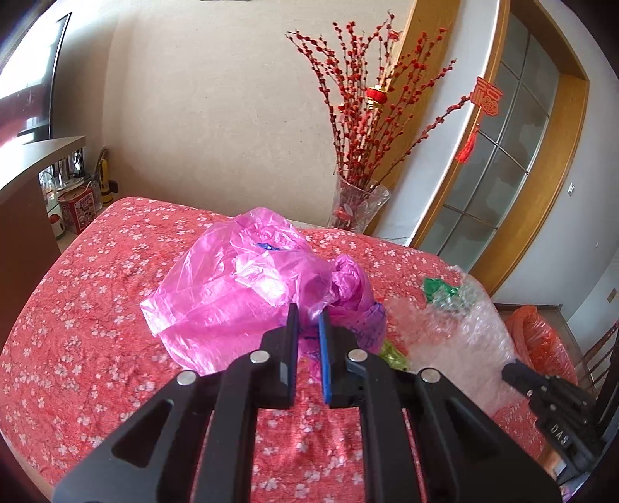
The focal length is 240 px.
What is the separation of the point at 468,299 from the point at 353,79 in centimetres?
43.5

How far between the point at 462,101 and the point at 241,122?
63.5cm

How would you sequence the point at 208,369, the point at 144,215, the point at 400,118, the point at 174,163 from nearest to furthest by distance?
1. the point at 208,369
2. the point at 144,215
3. the point at 400,118
4. the point at 174,163

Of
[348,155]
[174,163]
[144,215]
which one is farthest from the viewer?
[174,163]

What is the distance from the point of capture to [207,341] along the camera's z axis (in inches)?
4.79

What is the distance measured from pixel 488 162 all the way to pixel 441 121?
1.128 m

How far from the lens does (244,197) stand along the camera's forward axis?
84.0 centimetres

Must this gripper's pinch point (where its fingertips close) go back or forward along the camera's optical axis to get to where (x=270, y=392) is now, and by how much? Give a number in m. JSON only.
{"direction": "back", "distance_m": 0.066}

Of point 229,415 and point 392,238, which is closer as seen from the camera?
point 229,415

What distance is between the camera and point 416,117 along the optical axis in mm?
653

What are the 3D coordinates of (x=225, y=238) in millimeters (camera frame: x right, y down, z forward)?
(-57, -10, 160)

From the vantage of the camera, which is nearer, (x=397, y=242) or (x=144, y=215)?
(x=144, y=215)

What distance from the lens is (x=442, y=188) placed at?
0.832m

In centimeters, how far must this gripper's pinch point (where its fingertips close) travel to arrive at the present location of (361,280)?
3.8

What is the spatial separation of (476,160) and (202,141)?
140.0cm

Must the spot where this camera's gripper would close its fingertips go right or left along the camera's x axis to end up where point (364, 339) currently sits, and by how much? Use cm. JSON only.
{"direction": "right", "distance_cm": 3.2}

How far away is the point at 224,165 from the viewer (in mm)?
755

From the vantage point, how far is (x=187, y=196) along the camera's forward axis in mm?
814

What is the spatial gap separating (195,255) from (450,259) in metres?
1.784

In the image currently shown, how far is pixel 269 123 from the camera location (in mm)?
679

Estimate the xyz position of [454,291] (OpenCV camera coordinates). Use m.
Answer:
(0.236, 0.062, 0.326)

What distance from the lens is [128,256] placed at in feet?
0.706

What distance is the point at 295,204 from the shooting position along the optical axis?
87.3 cm

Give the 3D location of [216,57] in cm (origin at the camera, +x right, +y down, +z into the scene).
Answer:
(-28.6, -60.9, 51.2)

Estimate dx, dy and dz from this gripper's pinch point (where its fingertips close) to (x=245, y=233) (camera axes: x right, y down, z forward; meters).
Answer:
(-0.043, -0.049, 0.033)

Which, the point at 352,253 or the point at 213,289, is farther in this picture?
the point at 352,253

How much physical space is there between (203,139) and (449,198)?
1.320m
